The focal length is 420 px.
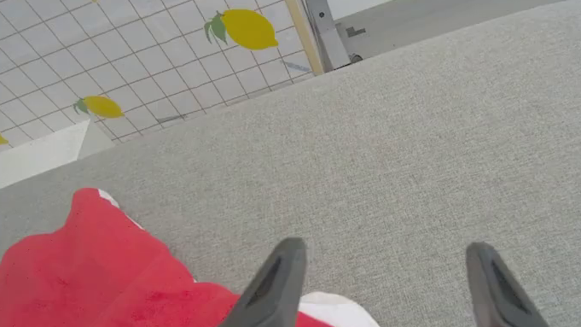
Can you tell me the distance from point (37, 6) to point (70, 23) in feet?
0.161

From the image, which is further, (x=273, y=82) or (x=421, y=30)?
(x=421, y=30)

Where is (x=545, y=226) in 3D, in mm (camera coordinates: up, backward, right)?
(-32, -199, 133)

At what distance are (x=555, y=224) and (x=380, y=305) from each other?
10.1 centimetres

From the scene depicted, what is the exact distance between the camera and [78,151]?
0.874m

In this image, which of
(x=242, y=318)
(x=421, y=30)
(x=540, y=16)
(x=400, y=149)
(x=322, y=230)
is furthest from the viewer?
(x=421, y=30)

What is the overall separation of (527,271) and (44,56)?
895 mm

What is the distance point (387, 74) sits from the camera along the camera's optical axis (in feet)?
1.139

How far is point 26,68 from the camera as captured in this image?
0.867 meters

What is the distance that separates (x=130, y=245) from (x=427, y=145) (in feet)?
0.637

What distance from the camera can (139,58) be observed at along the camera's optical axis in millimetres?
868

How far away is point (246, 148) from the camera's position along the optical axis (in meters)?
0.332

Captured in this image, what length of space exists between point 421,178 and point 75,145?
806 mm

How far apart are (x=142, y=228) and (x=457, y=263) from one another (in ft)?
0.657

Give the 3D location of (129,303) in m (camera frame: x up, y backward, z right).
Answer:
(-0.073, -0.229, -0.082)

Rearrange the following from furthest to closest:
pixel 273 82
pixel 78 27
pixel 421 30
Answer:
pixel 421 30 > pixel 273 82 > pixel 78 27

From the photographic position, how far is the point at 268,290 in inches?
3.56

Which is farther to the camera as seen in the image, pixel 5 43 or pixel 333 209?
pixel 5 43

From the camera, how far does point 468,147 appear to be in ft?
0.833

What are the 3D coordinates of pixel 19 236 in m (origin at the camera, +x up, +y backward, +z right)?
(-0.057, -0.352, -0.202)

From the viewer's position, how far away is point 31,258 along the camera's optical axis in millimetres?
295

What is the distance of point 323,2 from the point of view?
0.974 m

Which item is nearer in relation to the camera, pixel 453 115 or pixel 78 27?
pixel 453 115
